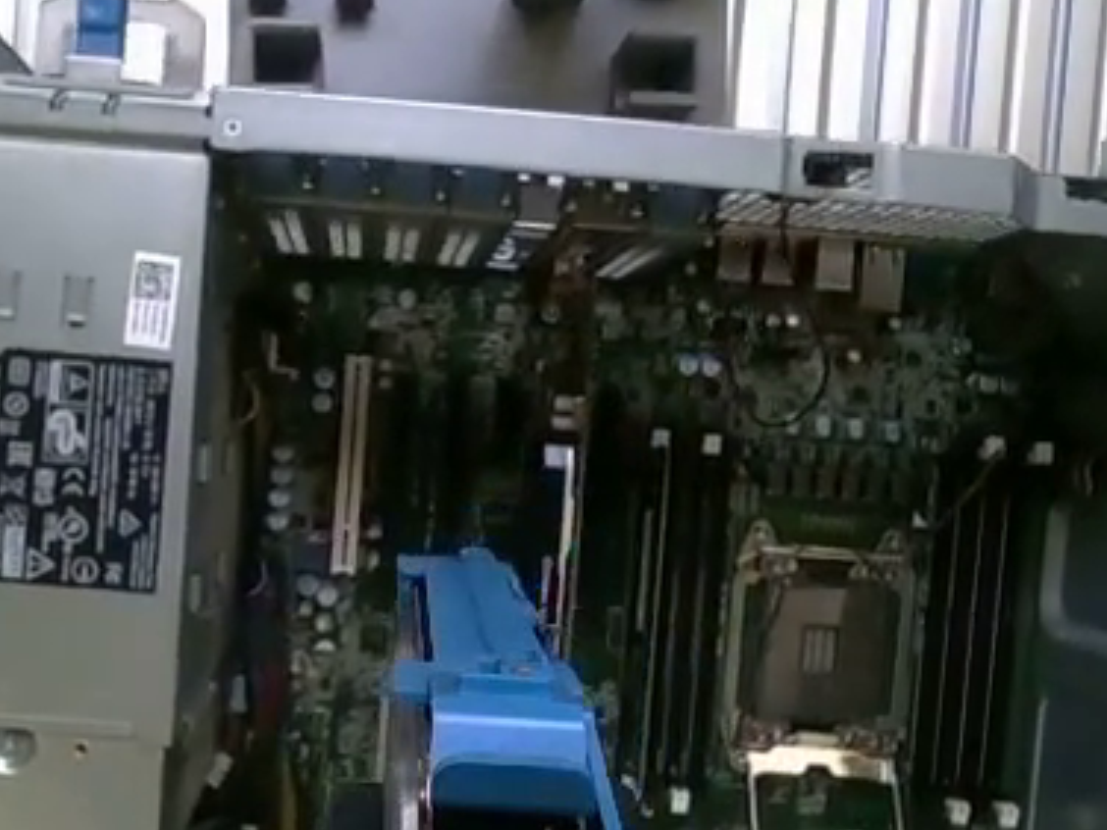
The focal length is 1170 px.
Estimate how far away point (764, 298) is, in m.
0.46
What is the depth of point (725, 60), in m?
0.48
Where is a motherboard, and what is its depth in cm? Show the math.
Position in the image: (743, 478)
Edge pixels: (259, 538), (1013, 604)
Apparent size = sqrt((1013 - 259)^2 + (604 - 538)^2) = 757 px
Real size: about 31.0 cm
Depth = focal length * real size / apparent size = 1170 * 31.0 / 757 = 47.9 cm
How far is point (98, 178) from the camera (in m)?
0.32
